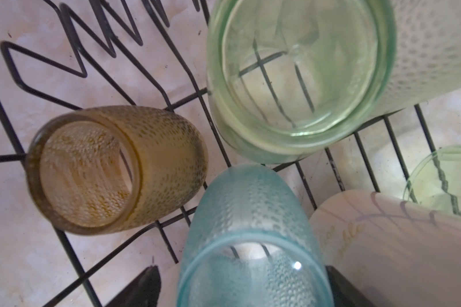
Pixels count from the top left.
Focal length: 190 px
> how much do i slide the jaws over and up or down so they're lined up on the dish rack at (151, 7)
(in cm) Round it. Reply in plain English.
To center the dish rack at (151, 7) on the tool axis, the gripper moves 7 cm left and 13 cm up.
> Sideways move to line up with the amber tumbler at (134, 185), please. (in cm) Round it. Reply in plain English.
In the left-right direction, the amber tumbler at (134, 185) is displaced from the claw by 4 cm left.
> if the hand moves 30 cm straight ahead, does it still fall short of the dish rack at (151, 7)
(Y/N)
N
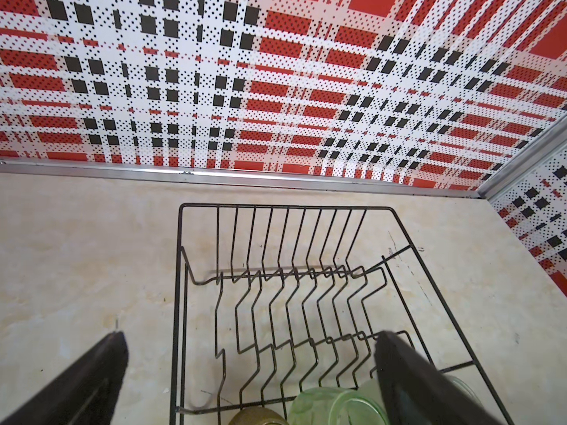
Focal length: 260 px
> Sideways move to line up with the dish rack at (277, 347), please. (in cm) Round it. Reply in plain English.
In the left-right direction, the dish rack at (277, 347) is displaced from the claw by 4 cm right.
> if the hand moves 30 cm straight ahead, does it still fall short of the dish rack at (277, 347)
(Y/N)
N
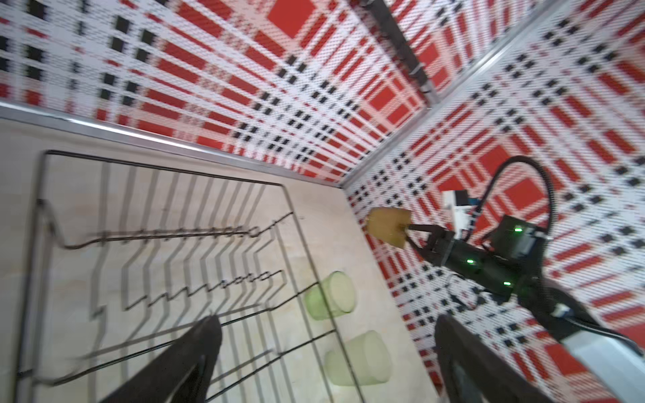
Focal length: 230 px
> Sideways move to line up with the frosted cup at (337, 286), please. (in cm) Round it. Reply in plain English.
In the left-right direction, the frosted cup at (337, 286) is displaced from the claw by 3 cm right.
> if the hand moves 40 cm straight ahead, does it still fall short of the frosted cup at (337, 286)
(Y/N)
N
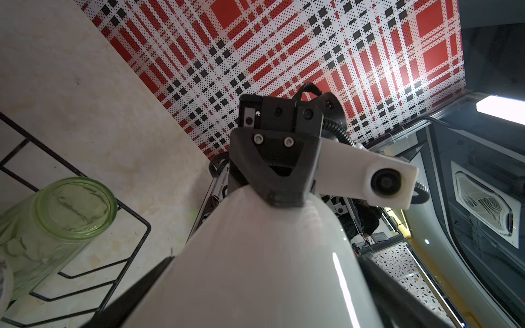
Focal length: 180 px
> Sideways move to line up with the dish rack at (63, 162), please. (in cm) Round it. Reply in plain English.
In the left-right direction, the dish rack at (63, 162) is displaced from the claw by 24 cm left.
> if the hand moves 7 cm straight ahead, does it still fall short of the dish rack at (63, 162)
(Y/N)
Y
